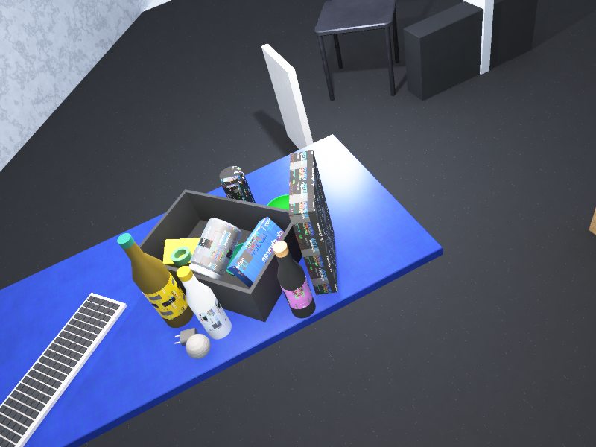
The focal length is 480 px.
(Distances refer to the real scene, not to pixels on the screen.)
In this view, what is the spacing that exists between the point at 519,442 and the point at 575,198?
3.661 ft

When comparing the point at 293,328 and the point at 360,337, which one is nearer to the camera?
the point at 293,328

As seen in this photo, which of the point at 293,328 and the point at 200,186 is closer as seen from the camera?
the point at 293,328

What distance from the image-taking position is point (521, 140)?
94.99 inches

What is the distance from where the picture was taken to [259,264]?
1.192 m

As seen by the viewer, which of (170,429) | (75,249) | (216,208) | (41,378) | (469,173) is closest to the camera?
(41,378)

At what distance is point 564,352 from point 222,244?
1.276 metres

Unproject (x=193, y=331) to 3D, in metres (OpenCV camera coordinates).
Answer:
(-0.253, 0.260, 1.162)

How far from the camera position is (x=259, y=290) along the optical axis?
110.6 centimetres

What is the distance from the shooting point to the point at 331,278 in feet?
3.709

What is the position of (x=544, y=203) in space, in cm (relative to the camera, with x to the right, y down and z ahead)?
(108.0, -8.7, 211.0)

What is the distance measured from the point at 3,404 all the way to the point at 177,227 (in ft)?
1.961

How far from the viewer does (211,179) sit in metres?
2.765

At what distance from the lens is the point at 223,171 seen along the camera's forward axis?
1.350m

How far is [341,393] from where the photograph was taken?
5.684ft

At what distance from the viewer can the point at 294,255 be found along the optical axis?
4.042 ft

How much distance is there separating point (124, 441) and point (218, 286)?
41.37 inches
